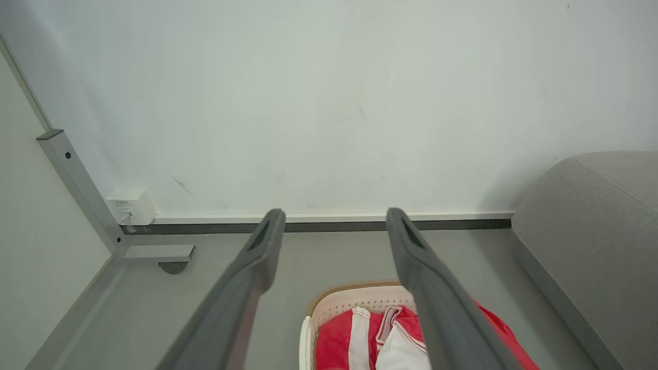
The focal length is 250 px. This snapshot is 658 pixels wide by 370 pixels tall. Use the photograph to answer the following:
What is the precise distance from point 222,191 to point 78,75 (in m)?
0.390

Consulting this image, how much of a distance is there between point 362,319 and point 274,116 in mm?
472

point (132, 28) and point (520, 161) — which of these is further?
point (520, 161)

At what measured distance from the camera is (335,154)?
0.643 meters

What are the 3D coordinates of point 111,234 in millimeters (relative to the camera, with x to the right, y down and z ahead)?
(-507, 89, 567)

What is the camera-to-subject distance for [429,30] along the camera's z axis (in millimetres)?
492

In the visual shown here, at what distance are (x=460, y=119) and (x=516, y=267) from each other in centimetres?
44.6

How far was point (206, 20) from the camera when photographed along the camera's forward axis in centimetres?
46.6

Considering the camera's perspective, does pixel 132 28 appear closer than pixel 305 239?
Yes

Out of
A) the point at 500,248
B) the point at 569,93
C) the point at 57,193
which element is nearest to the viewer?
the point at 57,193

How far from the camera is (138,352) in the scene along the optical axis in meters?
0.494

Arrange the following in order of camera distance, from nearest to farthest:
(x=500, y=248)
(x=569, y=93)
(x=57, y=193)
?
(x=57, y=193) → (x=569, y=93) → (x=500, y=248)

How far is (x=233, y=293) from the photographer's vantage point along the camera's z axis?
68 mm

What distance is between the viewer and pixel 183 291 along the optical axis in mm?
613

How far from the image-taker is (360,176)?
68.3 centimetres

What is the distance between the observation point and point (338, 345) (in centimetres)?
43.1

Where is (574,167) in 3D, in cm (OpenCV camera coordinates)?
(52.4, -6.0, 51.2)

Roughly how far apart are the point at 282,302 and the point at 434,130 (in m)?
0.559

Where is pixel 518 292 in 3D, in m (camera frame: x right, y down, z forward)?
(0.485, 0.246, 0.622)

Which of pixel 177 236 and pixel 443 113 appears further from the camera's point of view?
pixel 177 236

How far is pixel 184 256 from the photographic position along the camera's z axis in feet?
1.984

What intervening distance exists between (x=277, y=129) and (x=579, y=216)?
66.0 centimetres

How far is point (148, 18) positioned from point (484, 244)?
3.281ft
